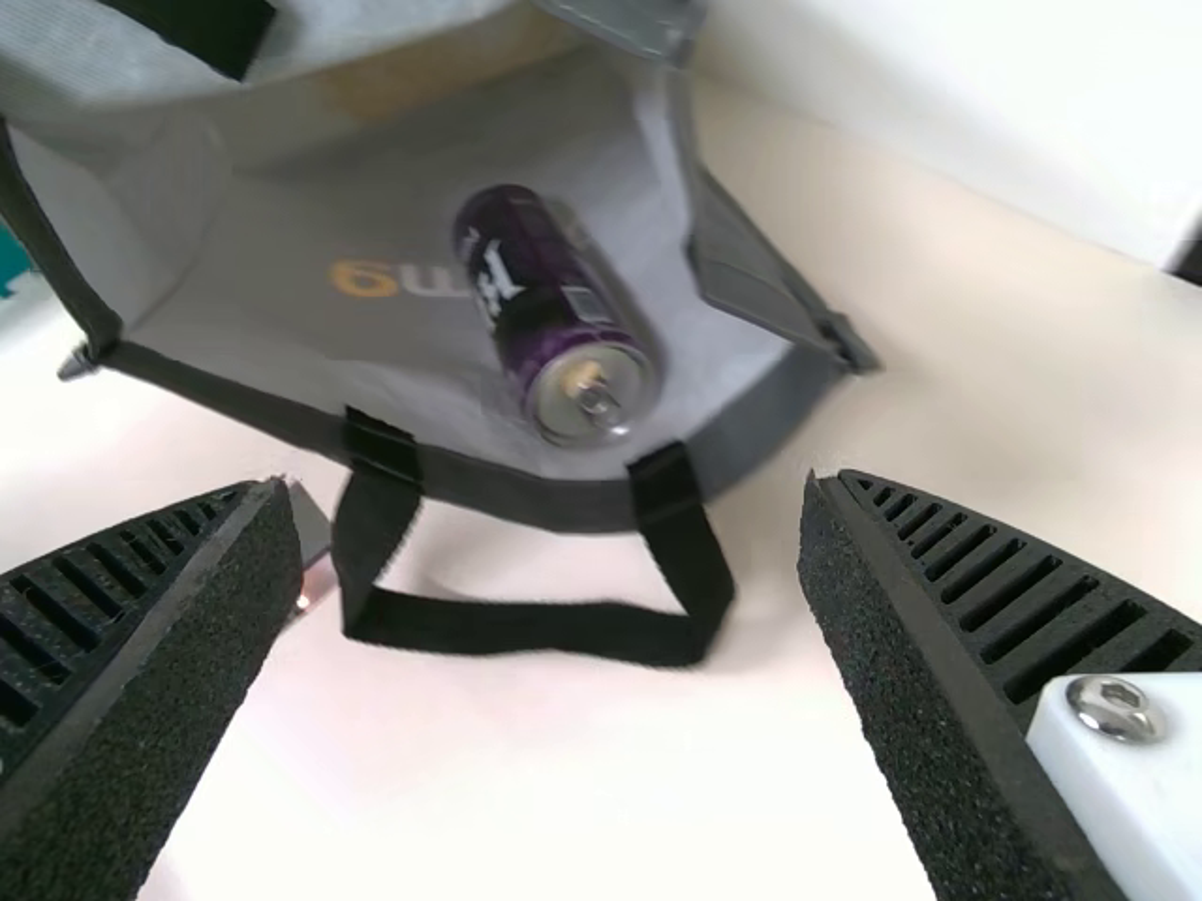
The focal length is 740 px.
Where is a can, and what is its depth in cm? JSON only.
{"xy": [583, 376], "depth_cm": 29.1}
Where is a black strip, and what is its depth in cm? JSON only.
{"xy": [222, 32], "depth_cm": 19.1}
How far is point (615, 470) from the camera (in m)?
0.308
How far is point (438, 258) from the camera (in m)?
0.420
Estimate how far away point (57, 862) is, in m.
0.061
